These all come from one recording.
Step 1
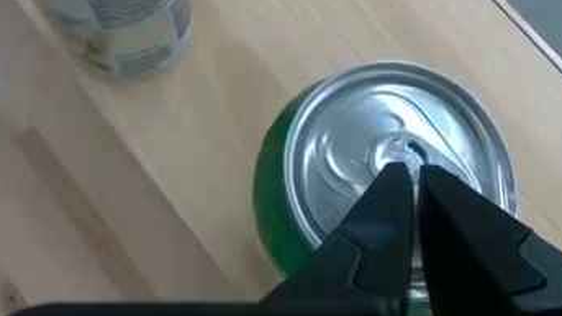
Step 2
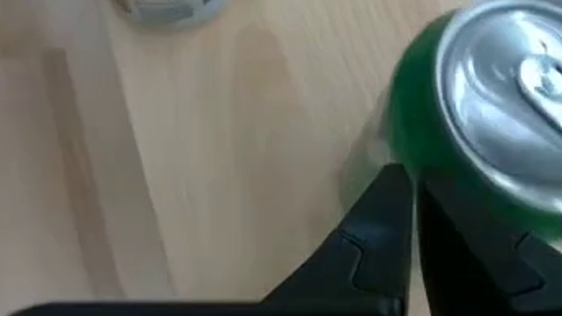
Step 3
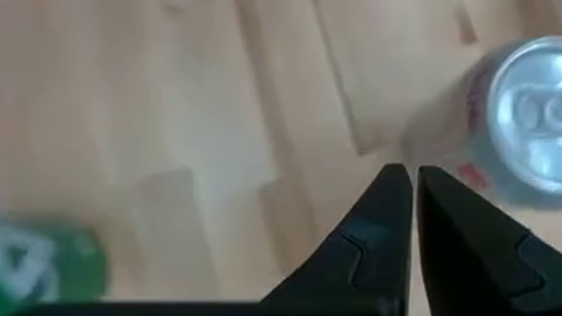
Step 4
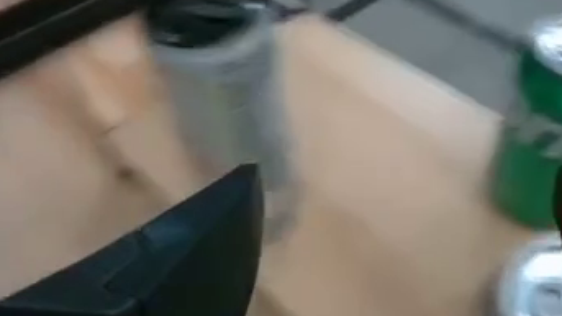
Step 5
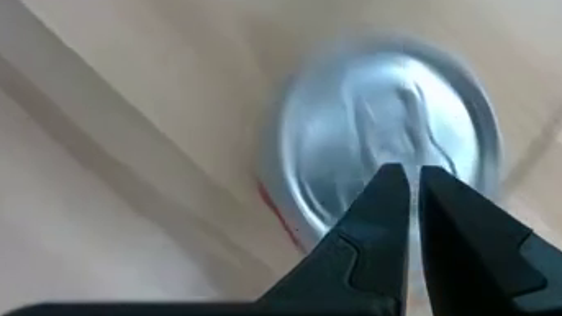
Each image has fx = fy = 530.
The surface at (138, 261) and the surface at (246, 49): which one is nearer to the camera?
surface at (246, 49)
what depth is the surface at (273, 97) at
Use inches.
9.7
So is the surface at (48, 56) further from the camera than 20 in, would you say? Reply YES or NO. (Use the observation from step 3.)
NO
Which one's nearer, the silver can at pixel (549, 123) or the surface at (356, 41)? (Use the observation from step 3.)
silver can at pixel (549, 123)
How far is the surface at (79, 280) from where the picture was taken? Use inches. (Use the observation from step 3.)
9.8
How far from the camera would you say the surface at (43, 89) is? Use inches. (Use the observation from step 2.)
11.3
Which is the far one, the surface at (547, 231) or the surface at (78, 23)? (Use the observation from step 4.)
surface at (78, 23)
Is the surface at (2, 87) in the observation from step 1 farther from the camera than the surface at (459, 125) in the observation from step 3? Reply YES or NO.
YES
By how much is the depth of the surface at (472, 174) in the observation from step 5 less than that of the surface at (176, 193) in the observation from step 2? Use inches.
3.4
